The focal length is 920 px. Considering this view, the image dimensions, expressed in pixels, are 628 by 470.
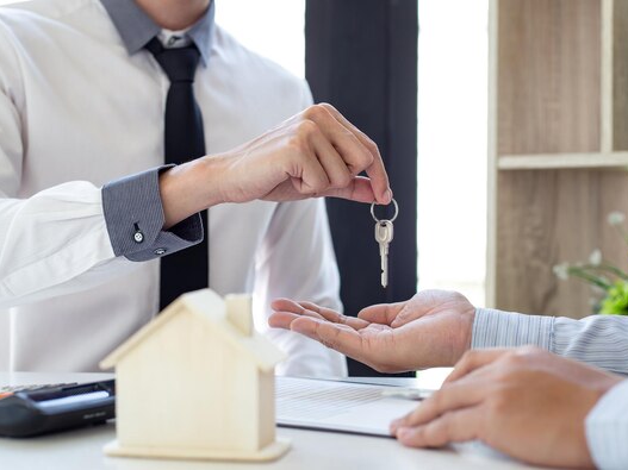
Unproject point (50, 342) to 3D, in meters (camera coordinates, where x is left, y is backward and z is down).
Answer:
(0.51, -1.78, 0.21)

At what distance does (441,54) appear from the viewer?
8.50ft

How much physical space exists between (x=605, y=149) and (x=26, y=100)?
1.25 metres

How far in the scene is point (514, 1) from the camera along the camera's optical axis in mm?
2259

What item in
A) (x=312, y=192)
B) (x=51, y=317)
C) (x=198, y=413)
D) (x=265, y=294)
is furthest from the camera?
(x=265, y=294)

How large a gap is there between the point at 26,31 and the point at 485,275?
3.93 ft

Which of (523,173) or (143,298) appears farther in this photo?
(523,173)

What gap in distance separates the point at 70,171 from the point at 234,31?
90cm

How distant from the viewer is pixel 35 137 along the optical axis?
1749mm

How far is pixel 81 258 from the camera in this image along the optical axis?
4.74 ft

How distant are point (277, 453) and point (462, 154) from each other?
1945mm

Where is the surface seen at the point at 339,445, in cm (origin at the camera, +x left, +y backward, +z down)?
(-2, -86, 20)

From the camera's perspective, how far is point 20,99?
175 centimetres

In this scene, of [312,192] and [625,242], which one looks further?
[625,242]

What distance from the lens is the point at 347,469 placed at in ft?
2.55

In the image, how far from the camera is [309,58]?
249cm

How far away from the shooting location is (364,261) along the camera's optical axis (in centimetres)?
250

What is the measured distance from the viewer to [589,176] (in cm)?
234

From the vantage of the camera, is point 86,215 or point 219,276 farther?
point 219,276

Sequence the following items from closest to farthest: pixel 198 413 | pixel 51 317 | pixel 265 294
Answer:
pixel 198 413
pixel 51 317
pixel 265 294

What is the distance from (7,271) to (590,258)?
1.46 meters

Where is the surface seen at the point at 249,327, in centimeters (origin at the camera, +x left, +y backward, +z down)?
(6, -79, 8)

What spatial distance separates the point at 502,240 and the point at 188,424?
1.59 meters
